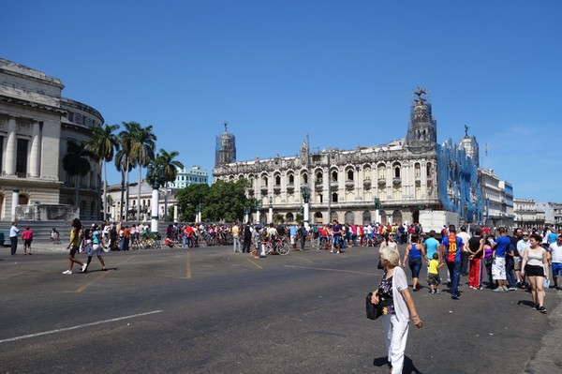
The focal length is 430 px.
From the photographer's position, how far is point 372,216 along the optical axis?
7906 cm

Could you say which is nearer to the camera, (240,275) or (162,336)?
(162,336)

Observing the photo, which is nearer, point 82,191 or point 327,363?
point 327,363

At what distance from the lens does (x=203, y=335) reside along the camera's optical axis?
21.4 ft

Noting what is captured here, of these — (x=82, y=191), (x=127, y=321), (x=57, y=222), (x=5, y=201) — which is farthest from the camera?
(x=82, y=191)

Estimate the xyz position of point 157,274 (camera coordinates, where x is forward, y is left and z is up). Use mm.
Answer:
(13953, 4007, -2834)

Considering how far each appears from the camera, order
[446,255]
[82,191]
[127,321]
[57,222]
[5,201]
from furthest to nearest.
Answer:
[82,191] > [5,201] > [57,222] > [446,255] > [127,321]

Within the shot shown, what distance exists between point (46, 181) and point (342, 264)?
38.9 metres

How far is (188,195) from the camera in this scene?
7881cm

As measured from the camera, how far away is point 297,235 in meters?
27.6

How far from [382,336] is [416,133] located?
75845 millimetres

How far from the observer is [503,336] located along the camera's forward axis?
23.7ft

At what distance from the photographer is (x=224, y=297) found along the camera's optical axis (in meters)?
9.66

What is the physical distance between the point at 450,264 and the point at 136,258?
46.7ft

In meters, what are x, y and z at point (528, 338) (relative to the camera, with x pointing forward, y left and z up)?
(7.14, -4.12, -2.53)

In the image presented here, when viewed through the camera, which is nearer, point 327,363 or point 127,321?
point 327,363

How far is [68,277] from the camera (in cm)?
1271

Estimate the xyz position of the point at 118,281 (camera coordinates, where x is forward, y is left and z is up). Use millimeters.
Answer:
(12078, 4577, -2664)

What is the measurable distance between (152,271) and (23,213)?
24.5 meters

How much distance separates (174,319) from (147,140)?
47.1 metres

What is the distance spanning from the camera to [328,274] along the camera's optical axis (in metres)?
14.7

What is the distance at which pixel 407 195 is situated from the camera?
246ft

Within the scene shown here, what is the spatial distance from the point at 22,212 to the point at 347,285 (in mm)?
30809
